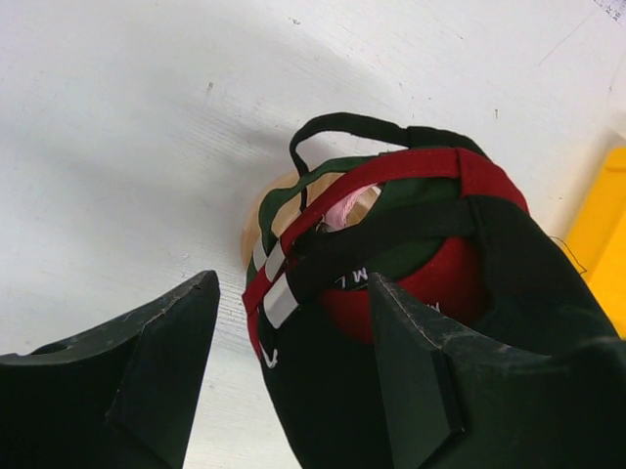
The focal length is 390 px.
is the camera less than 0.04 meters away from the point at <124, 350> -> No.
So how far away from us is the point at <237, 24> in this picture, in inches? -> Approximately 13 inches.
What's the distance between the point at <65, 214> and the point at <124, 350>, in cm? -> Estimated: 31 centimeters.
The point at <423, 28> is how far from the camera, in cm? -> Roughly 39 centimeters from the viewpoint.
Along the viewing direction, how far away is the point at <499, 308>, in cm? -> It's roughly 16 centimeters from the lens.
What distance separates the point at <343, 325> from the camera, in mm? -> Its depth is about 165 millimeters.
